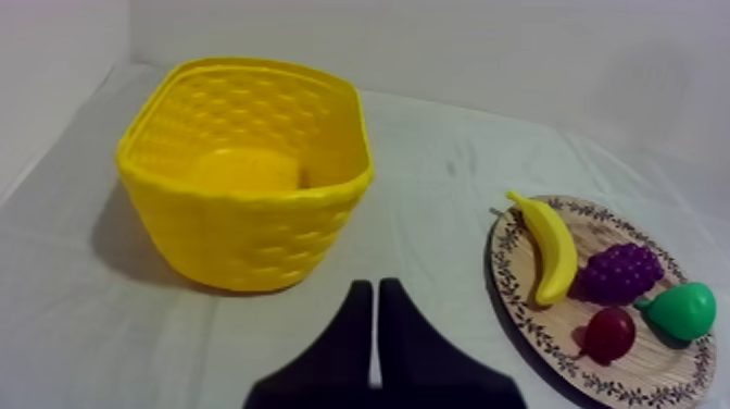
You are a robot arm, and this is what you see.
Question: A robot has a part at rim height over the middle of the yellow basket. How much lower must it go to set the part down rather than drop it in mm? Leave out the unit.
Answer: 111

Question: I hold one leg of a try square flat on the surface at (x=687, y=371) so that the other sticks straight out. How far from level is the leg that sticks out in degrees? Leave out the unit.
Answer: 82

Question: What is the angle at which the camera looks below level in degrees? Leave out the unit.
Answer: 39

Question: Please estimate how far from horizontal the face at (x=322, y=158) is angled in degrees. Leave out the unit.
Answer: 73

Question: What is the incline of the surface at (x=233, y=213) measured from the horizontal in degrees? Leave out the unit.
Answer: 86

